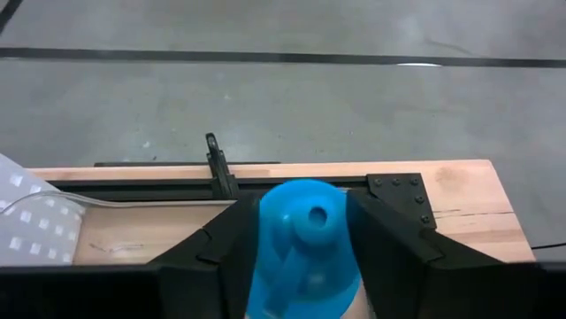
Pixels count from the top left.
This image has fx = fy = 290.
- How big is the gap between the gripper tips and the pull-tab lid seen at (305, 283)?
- approximately 2.7 cm
